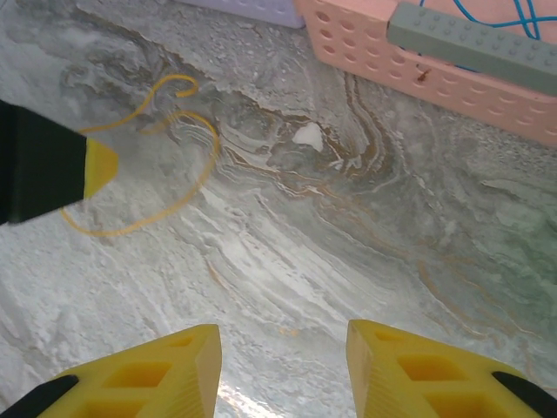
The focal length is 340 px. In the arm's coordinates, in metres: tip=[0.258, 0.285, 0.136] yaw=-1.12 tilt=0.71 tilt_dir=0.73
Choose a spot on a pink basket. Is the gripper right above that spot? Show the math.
Pink basket: at (452, 74)
Where the gripper would land: (328, 311)
Gap right in the picture ≈ 0.075 m
Gap up in the picture ≈ 0.117 m
Picture right, in the arm's axes = (cos(yaw), sin(yaw)) = (cos(-1.12), sin(-1.12)) = (0.436, -0.900)
Picture up, in the arm's axes = (-sin(yaw), cos(yaw)) = (0.900, 0.436)
Move = gap right × picture right + gap up × picture up = 0.075 × (0.436, -0.900) + 0.117 × (0.900, 0.436) = (0.138, -0.016) m
Target = tip + move = (0.258, 0.285) + (0.138, -0.016) = (0.396, 0.269) m
Length of the move = √(0.138² + (-0.016)²) = 0.139 m
Lined up (within 0.02 m)? 0.139 ≥ 0.02, so no
